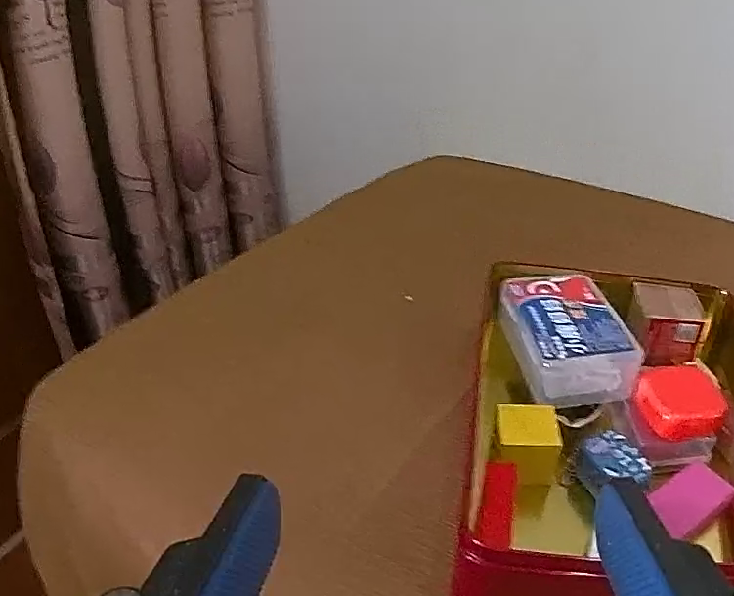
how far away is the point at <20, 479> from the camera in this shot ~16.3 inches
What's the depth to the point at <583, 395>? ~11.9 inches
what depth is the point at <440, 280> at ~19.2 inches
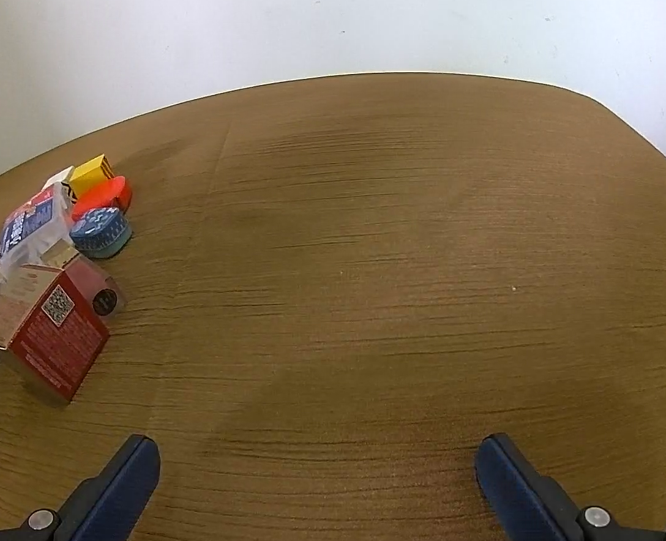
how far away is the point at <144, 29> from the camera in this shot ~12.2 inches
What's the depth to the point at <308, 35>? ~13.7 inches
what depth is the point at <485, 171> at ~9.8 inches
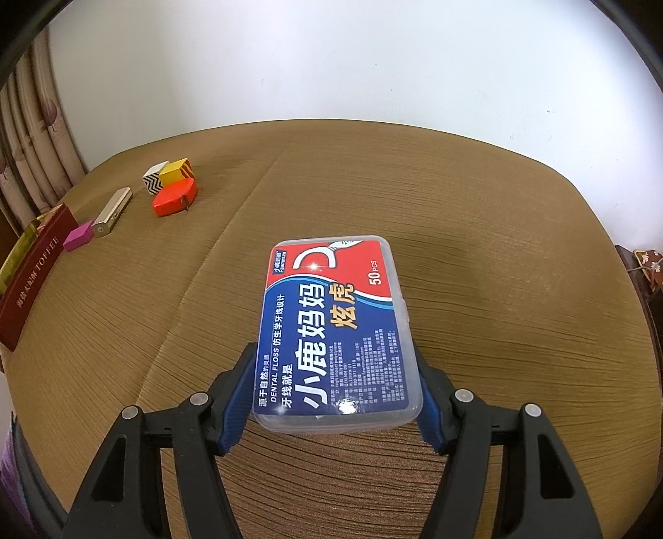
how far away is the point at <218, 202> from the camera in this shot ~8.4 inches
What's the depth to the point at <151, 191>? ~9.7 inches
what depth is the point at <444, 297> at ~5.4 inches
